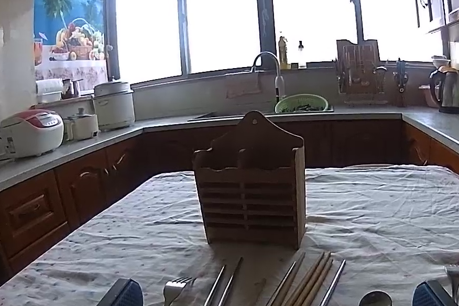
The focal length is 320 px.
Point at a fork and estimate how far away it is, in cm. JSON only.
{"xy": [175, 287], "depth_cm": 35.1}
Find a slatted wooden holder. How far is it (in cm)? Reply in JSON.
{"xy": [250, 176], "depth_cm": 42.8}
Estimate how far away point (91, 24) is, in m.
2.034
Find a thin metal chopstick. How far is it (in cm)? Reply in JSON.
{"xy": [207, 304], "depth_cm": 33.3}
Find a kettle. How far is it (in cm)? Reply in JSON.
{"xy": [446, 82], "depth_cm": 145.5}
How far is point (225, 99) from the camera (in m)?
2.169
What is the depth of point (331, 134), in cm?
158.5
